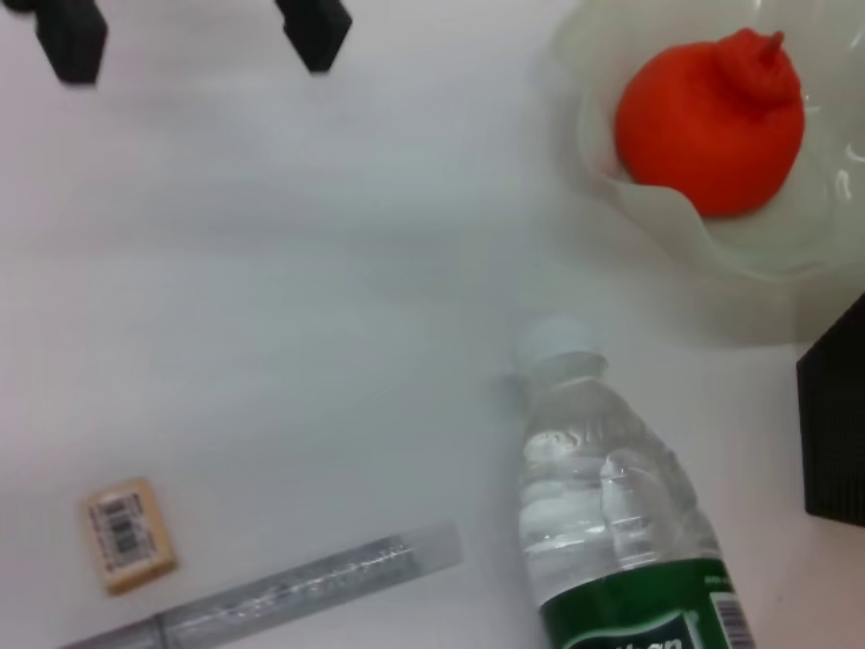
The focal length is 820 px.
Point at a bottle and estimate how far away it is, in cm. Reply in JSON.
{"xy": [608, 514], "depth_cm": 24.6}
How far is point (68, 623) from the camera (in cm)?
25.8
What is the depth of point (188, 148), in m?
0.377
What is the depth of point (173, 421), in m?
0.301
